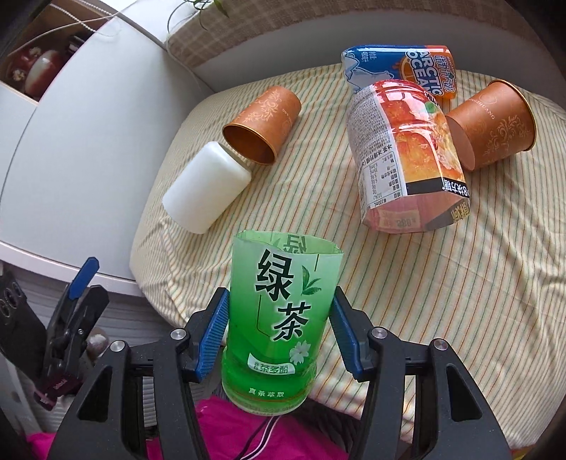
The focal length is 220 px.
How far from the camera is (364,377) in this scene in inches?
2.48

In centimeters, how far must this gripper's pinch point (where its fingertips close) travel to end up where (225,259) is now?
13.0

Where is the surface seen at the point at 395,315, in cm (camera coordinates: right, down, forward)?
(9.0, 6.1, 14.3)

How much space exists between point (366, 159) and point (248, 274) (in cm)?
9.6

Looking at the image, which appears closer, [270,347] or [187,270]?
[270,347]

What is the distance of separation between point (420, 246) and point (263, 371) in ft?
0.472

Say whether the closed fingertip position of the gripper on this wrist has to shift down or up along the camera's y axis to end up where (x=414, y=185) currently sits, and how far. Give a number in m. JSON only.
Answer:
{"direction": "up", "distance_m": 0.061}

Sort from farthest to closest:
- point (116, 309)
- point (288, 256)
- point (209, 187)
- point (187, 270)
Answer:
point (116, 309) → point (187, 270) → point (209, 187) → point (288, 256)

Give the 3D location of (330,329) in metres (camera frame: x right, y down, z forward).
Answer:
(0.043, 0.078, 0.166)

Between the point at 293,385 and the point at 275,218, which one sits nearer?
the point at 293,385

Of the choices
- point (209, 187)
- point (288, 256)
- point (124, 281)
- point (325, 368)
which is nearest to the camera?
point (288, 256)

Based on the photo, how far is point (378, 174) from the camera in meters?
0.110

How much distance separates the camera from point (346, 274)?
0.173 m

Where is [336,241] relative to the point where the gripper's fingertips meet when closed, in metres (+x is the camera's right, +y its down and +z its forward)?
(0.049, -0.031, 0.056)

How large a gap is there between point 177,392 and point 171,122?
62.0cm

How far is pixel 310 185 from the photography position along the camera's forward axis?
8.47 inches

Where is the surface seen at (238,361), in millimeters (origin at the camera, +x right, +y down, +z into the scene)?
(-21, 67, 101)

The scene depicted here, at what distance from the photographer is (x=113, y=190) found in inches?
16.15

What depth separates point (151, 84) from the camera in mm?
392

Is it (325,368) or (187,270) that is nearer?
(325,368)

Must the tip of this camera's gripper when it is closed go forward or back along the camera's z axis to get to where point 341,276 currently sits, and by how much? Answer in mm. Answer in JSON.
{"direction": "forward", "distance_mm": 45}

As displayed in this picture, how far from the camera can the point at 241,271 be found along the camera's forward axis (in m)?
0.099

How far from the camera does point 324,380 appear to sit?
0.151 meters

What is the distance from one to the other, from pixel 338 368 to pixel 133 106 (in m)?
0.637

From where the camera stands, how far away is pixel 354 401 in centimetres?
13.1

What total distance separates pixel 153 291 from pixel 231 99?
1.252ft

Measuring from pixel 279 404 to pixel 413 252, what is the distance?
0.144 metres
